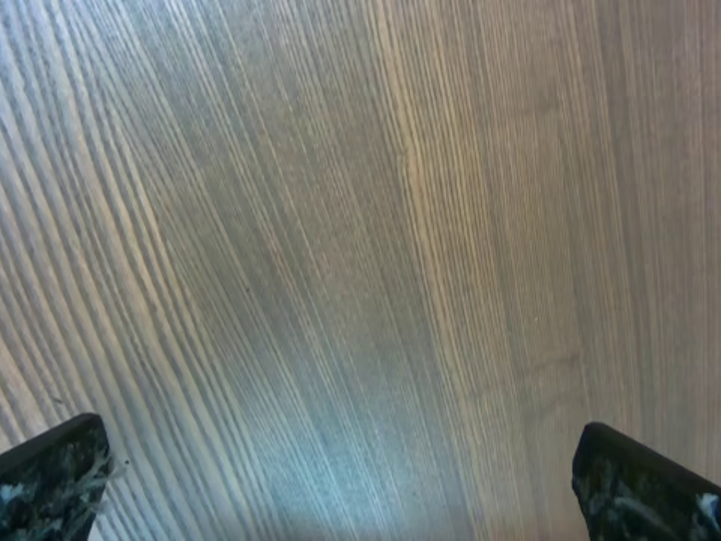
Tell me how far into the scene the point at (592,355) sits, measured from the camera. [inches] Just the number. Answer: 13.4
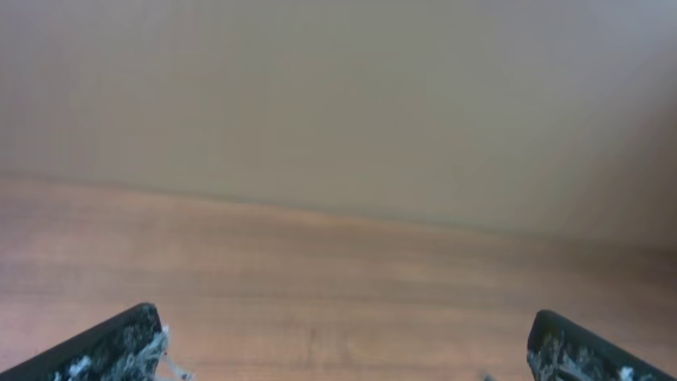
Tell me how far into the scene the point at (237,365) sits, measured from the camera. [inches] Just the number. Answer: 13.2
